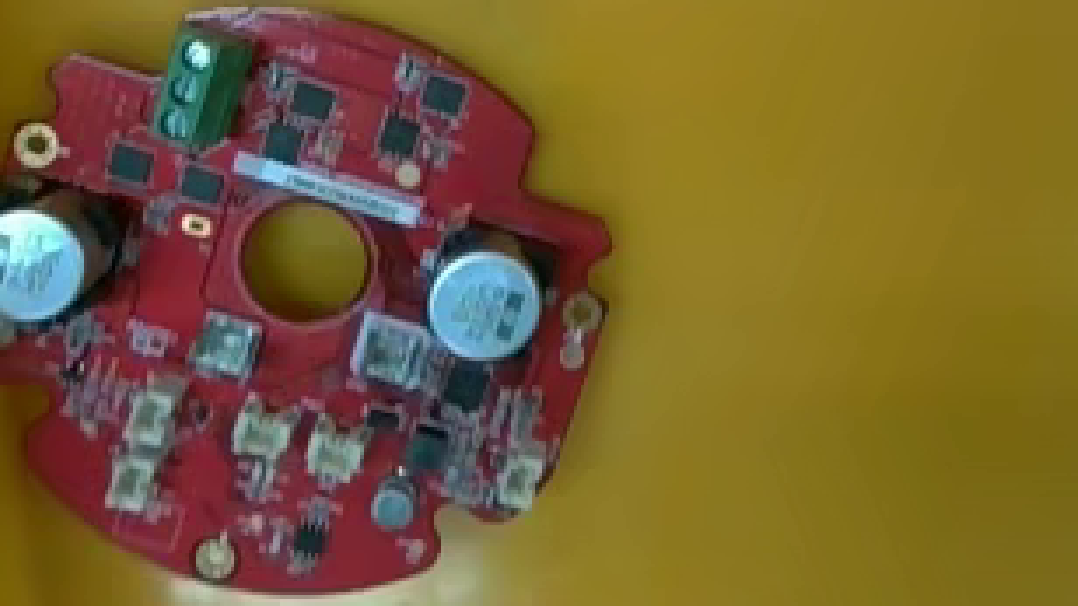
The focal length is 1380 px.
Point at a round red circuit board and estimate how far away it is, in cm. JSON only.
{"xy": [299, 295], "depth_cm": 21.2}
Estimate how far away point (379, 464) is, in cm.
21.4
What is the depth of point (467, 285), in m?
0.194
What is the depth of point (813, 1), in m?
0.203
